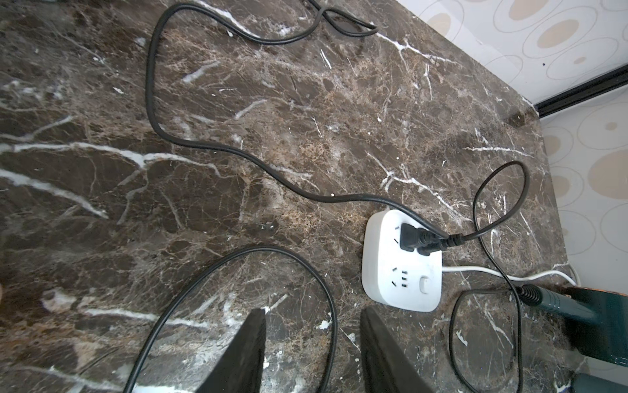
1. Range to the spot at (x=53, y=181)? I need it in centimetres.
15.4 cm
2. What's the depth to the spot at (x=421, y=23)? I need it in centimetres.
41.1 cm
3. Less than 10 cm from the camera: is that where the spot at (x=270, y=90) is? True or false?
False
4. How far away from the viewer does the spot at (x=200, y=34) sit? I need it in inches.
8.7 in
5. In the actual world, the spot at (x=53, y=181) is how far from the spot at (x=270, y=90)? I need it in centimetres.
19.1 cm
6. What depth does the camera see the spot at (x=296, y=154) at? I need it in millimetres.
242 mm
